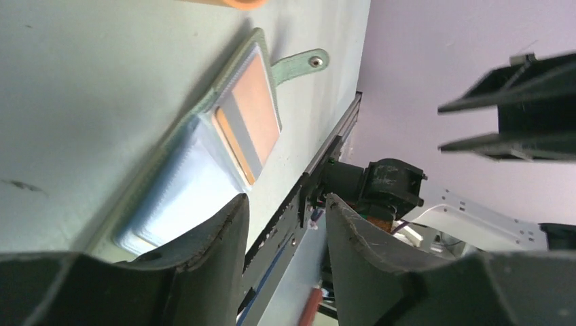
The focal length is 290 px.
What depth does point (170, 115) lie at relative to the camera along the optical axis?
142mm

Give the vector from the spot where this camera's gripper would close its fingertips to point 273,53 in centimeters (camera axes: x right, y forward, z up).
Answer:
(-1.1, 7.8, 10.4)

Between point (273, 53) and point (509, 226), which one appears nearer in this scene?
point (273, 53)

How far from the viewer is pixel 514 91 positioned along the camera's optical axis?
180 mm

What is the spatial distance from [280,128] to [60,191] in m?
0.18

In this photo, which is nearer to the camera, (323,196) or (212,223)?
(212,223)

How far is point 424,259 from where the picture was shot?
6.5 centimetres

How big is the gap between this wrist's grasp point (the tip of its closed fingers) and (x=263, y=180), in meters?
0.12

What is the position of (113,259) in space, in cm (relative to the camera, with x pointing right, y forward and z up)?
(-7.7, 12.6, -4.2)

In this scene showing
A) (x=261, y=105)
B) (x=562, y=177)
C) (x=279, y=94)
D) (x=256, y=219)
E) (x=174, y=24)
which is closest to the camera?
(x=174, y=24)

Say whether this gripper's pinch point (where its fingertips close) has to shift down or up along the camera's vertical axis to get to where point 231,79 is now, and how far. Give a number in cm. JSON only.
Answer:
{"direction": "up", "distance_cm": 6.7}

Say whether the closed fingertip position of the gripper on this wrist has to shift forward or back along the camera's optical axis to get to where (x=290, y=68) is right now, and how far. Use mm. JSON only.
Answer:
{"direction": "forward", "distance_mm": 82}

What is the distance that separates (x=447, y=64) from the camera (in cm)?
61.5

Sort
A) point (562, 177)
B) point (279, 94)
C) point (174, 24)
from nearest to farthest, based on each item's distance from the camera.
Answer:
1. point (174, 24)
2. point (279, 94)
3. point (562, 177)

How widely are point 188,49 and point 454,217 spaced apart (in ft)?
1.37

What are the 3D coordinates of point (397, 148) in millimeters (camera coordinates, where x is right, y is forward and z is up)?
(281, 758, 41)

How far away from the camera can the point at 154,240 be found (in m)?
0.14

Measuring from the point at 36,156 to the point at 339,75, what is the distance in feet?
1.37

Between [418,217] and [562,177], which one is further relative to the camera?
[562,177]

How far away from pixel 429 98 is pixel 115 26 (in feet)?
2.25

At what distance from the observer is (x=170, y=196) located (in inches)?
5.71

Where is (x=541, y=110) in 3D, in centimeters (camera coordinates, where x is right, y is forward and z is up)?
(18.1, 20.7, 3.9)

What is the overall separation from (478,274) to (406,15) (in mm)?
683

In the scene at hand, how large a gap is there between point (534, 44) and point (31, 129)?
736 mm

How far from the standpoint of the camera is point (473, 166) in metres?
0.69

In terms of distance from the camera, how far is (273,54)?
22.8 cm

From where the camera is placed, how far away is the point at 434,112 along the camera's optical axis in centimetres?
67.4
